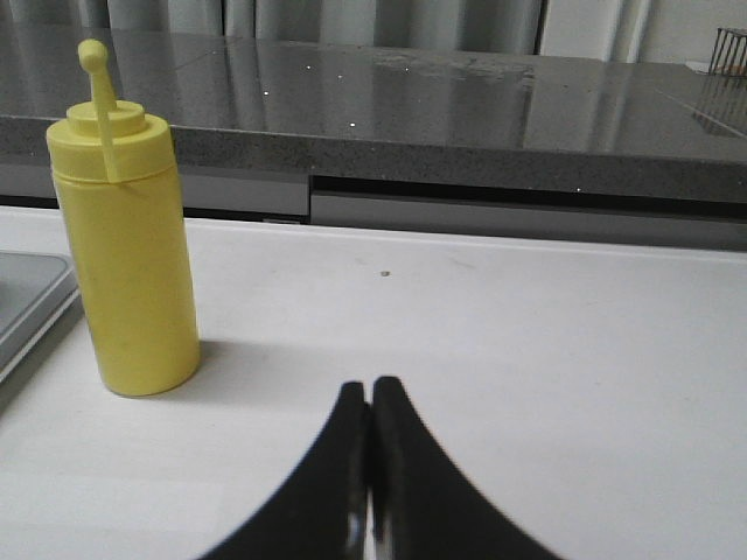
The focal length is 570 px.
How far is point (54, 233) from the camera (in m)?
0.56
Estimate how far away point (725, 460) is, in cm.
33.7
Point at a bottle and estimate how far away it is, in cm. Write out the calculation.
Location: (126, 252)
Endpoints: (91, 38), (153, 394)
Apparent size = √((153 - 91)² + (394 - 38)²) = 361 px
Physical size ≈ 20.5 cm
Distance = focal length × physical size / apparent size = 570 × 20.5 / 361 = 32.4 cm
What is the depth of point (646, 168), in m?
0.54
